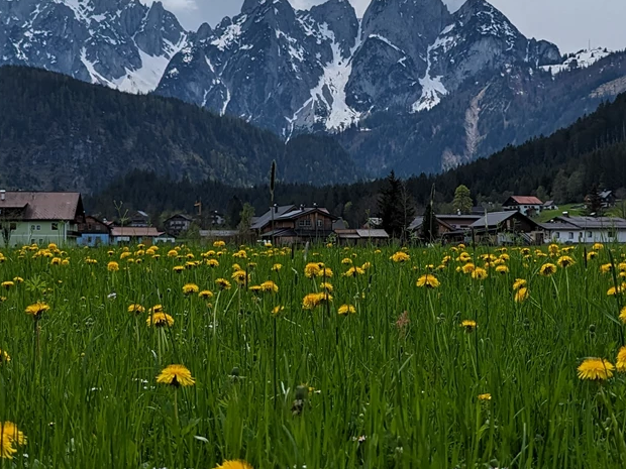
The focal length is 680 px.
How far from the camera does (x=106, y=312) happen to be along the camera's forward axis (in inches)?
170

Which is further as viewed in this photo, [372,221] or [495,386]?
[372,221]

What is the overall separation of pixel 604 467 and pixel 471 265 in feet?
12.6

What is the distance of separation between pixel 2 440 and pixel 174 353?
1360 millimetres

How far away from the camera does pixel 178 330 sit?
366cm

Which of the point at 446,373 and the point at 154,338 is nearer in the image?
the point at 446,373

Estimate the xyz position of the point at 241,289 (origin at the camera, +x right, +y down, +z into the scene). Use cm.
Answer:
(-48, 38, 467)

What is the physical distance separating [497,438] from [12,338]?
91.7 inches

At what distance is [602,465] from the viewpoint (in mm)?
1681

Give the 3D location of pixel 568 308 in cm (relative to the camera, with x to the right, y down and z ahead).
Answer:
(148, 43, 385)

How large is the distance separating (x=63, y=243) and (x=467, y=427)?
1243 centimetres

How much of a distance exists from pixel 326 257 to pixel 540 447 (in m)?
5.39

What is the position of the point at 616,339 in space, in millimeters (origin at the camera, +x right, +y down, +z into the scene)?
(1401, 486, 3051)

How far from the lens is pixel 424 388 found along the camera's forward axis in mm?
2342

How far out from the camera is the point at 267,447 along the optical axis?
1.78 meters

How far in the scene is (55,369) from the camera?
288cm

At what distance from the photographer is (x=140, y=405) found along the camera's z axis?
2248mm

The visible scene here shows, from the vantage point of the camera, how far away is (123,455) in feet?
5.70

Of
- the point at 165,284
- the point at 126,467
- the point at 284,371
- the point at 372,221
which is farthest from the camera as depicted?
the point at 372,221

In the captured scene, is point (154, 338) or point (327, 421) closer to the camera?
point (327, 421)

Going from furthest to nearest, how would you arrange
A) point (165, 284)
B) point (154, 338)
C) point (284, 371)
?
point (165, 284) > point (154, 338) > point (284, 371)

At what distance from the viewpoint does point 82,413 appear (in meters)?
2.10

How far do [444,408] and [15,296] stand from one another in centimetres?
373
